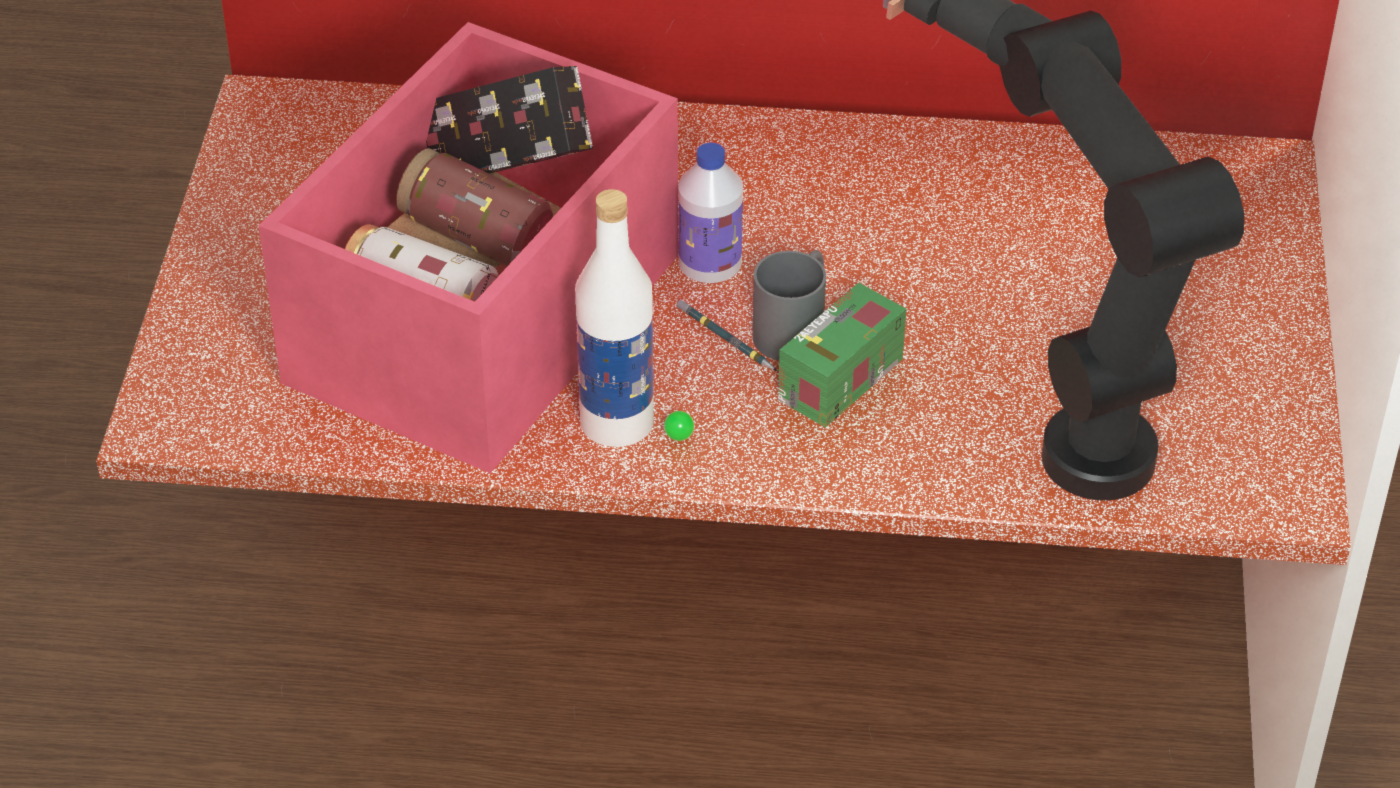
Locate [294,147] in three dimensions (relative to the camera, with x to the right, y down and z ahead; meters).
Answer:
(-0.462, -0.281, 3.287)

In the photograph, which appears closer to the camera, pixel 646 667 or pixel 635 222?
pixel 635 222

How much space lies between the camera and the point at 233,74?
11.353 ft

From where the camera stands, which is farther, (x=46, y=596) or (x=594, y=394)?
(x=46, y=596)

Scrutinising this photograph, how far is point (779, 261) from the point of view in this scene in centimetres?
303.6

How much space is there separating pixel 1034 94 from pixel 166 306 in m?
0.951

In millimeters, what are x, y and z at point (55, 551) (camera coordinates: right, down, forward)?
(-825, 202, 3693)

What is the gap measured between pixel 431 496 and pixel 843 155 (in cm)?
67.3

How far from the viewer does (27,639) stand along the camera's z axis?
3589mm

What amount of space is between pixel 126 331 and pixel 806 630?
42.15 inches

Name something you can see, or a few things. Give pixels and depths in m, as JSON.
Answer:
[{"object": "pen", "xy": [724, 334], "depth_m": 3.058}]

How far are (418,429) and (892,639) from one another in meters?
0.881

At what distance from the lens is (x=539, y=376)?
294.6cm

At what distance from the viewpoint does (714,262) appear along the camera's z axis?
122.31 inches

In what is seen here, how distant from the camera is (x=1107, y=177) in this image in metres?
2.713

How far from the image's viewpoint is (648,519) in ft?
12.256

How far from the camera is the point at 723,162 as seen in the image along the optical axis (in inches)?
119.83

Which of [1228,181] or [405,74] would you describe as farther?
[405,74]
